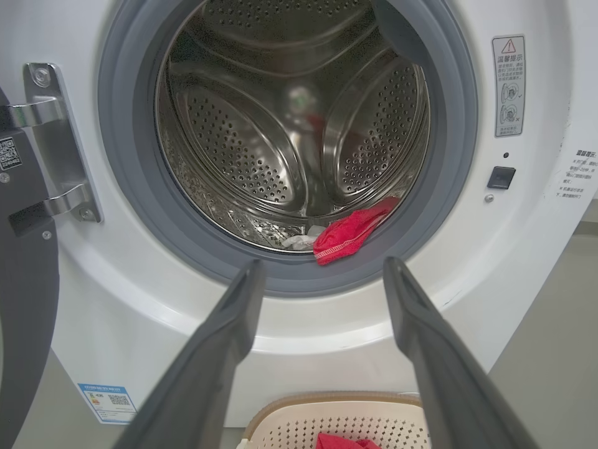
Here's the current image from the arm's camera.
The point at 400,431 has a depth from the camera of 43.9 cm.
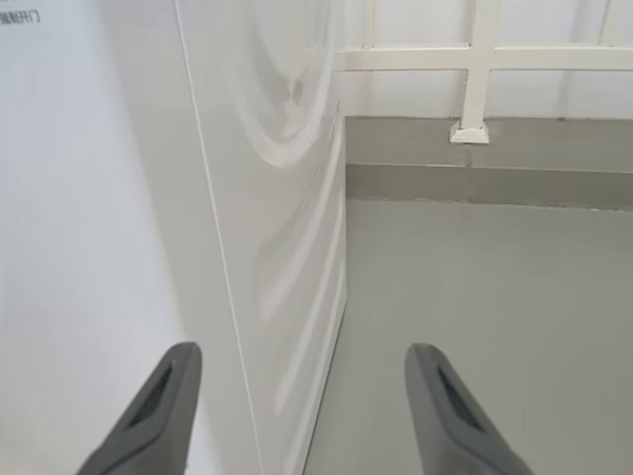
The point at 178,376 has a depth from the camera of 9.3 cm.
